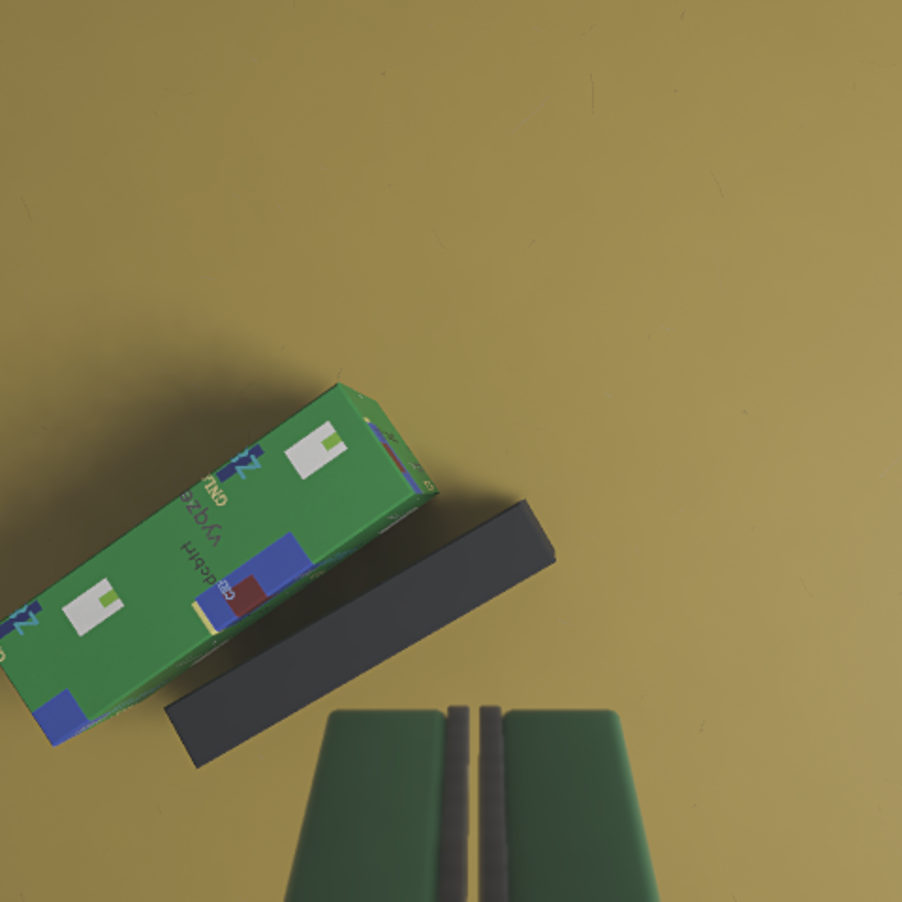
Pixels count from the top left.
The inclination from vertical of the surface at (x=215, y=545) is 90 deg.
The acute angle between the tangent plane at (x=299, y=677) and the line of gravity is 90 deg.
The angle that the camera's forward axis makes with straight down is 6 deg.
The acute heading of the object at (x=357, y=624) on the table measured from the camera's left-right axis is 30 deg.
